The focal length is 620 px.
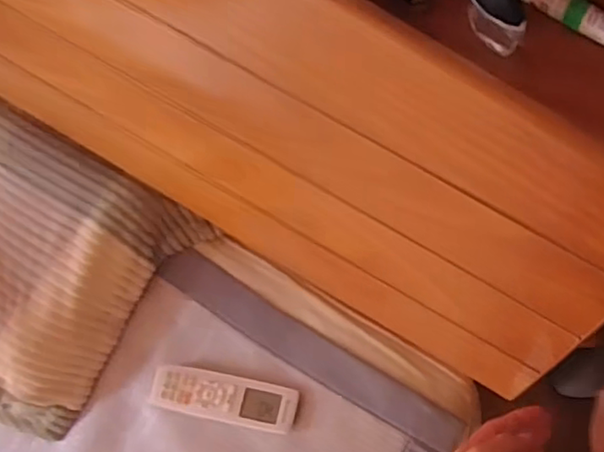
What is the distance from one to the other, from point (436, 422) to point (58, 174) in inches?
19.99

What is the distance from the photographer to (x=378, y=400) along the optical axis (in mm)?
692

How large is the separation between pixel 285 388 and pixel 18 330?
28.6 centimetres

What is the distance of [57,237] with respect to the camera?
789mm

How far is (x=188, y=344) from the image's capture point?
2.505ft

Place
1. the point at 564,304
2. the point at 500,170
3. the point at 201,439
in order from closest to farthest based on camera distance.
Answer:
the point at 500,170
the point at 564,304
the point at 201,439

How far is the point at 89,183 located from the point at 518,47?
54.3 centimetres

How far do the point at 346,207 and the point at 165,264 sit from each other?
318 millimetres

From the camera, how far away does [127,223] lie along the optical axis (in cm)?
77.8

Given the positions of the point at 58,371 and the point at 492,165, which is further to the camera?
the point at 58,371

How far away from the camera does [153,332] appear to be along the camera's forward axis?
777 millimetres

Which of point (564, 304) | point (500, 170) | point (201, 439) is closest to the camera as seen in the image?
point (500, 170)

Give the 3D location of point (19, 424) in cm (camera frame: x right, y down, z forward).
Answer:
(-31.5, 23.5, 78.8)

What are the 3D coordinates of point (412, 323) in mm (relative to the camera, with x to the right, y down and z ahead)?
(124, 109, 687)

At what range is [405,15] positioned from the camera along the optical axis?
39.7cm

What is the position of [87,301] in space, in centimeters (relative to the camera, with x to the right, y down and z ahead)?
(-22.5, 8.9, 75.6)

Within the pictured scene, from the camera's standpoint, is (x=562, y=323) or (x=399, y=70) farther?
(x=562, y=323)

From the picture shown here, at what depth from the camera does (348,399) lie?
2.291 feet

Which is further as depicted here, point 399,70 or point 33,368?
point 33,368

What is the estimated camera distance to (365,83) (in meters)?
0.419

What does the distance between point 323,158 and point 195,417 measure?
36.7 centimetres

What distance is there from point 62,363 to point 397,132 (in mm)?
507

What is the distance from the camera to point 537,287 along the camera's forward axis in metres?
0.445
